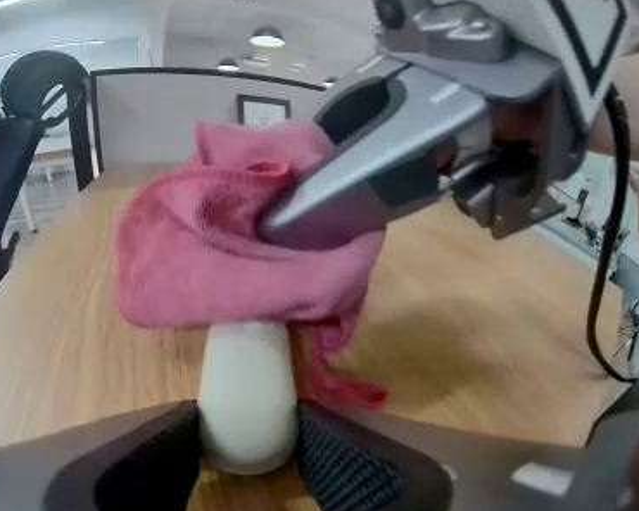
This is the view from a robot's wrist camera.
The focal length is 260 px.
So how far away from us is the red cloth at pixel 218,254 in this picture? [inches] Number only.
4.3
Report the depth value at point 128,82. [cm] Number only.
47.4
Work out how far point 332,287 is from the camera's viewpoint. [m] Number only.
0.119
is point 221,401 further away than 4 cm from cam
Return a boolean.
true
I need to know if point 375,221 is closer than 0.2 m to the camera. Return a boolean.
true
